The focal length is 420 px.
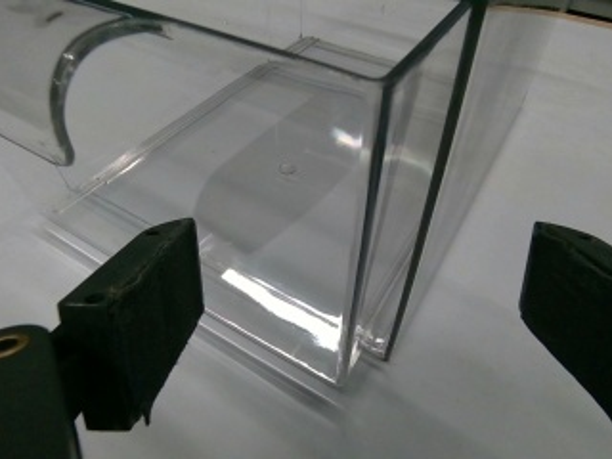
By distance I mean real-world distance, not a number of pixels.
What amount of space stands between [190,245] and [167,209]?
10.2 cm

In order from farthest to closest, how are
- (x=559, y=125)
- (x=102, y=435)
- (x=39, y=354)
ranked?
(x=559, y=125), (x=102, y=435), (x=39, y=354)

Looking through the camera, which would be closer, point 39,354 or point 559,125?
point 39,354

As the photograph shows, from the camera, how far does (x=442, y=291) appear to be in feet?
0.495

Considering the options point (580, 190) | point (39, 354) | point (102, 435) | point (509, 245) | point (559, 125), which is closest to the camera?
point (39, 354)

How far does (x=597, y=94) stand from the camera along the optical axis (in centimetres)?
24.2

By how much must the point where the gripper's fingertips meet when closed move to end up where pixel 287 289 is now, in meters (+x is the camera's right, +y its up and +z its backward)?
(-0.021, -0.016, -0.043)

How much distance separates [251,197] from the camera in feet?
0.617

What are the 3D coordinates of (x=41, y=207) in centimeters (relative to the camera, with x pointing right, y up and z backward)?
(-11.5, 1.0, -18.6)

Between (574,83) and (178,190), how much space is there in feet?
0.806

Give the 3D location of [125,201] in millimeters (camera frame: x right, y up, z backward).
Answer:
(-79, 12, -188)

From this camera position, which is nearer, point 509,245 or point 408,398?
point 408,398

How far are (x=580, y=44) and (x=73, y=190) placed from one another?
0.336 meters

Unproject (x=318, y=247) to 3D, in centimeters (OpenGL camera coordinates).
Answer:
(0.5, -0.7, -16.8)

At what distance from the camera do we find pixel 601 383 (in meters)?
0.071

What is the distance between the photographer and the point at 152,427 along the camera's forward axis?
12.4 centimetres

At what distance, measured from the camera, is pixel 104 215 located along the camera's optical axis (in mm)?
182

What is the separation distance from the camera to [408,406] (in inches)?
4.90

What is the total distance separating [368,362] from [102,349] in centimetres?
9.0

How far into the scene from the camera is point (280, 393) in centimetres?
12.9

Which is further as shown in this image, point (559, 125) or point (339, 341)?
point (559, 125)

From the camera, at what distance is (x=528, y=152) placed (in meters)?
0.205

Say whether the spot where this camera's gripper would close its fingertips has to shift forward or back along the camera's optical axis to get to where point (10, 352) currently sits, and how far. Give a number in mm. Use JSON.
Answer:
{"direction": "back", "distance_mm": 52}

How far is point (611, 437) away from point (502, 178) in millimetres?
114

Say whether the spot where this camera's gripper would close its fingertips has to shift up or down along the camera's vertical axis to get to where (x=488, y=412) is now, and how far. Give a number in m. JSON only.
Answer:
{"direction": "down", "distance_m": 0.049}

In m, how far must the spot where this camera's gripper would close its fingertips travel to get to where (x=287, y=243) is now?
0.062

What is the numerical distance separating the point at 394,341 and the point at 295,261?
0.052 metres
